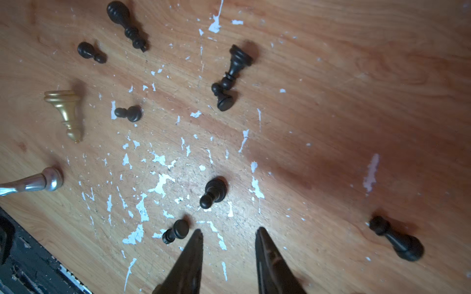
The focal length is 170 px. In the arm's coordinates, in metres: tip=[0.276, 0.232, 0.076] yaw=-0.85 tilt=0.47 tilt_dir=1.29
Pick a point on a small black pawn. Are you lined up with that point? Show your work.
Small black pawn: at (408, 246)
Spot straight below the gripper: (249, 196)
Offset right in the image ≈ 0.115 m
Offset up in the image ≈ -0.017 m
Image right, in the arm's axes = (cos(yaw), sin(yaw)) = (cos(-0.85), sin(-0.85)) = (0.660, -0.751)
Image up, in the arm's axes = (-sin(yaw), cos(yaw)) = (0.751, 0.660)
Move = offset right * image right + offset up * image up = 0.115 * (0.660, -0.751) + (-0.017) * (0.751, 0.660) = (0.063, -0.098) m
New position = tip + move = (0.276, 0.232) + (0.063, -0.098) = (0.339, 0.134) m
Length of the move = sqrt(0.063^2 + (-0.098)^2) = 0.117 m
Lined up (within 0.02 m)? 0.117 >= 0.02, so no
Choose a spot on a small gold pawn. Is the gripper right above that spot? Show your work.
Small gold pawn: at (64, 100)
Spot straight below the gripper: (249, 196)
Offset right in the image ≈ -0.200 m
Offset up in the image ≈ 0.086 m
Image right, in the arm's axes = (cos(yaw), sin(yaw)) = (cos(-0.85), sin(-0.85)) = (0.660, -0.751)
Image up, in the arm's axes = (-sin(yaw), cos(yaw)) = (0.751, 0.660)
Move = offset right * image right + offset up * image up = -0.200 * (0.660, -0.751) + 0.086 * (0.751, 0.660) = (-0.067, 0.207) m
New position = tip + move = (0.276, 0.232) + (-0.067, 0.207) = (0.209, 0.439) m
Length of the move = sqrt((-0.067)^2 + 0.207^2) = 0.218 m
Lined up (within 0.02 m)? 0.218 >= 0.02, so no
